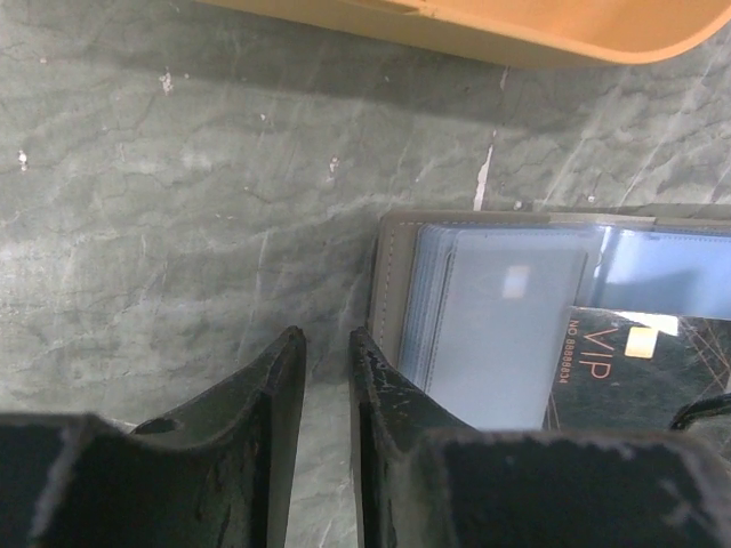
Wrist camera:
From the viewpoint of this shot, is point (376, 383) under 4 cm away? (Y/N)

N

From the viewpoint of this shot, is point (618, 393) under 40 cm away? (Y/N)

Y

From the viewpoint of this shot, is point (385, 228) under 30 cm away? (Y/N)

Y

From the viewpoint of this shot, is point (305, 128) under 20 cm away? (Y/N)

Y

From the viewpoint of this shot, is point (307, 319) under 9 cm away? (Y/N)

N

